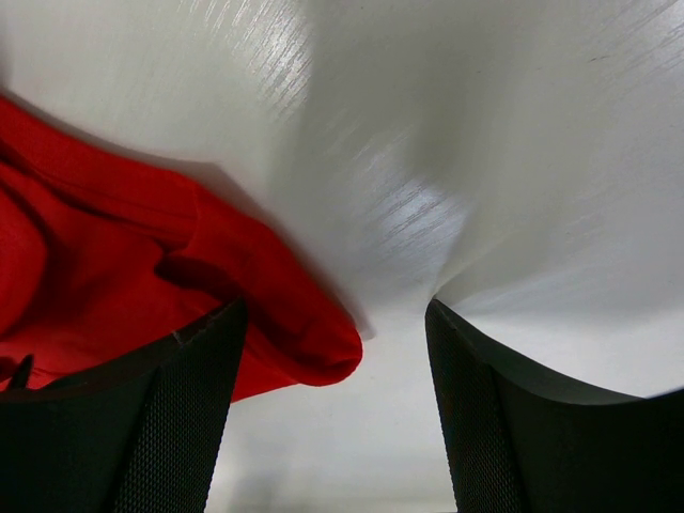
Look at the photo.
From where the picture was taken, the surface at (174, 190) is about 13.3 centimeters away.
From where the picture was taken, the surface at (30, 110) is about 12.9 centimeters away.
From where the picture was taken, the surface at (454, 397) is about 10.5 centimeters away.
